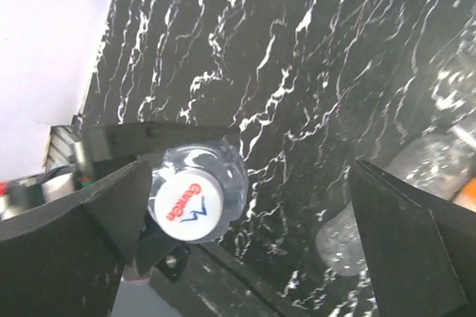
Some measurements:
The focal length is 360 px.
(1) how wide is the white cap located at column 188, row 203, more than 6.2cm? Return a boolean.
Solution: False
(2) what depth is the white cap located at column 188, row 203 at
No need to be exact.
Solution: About 17cm.
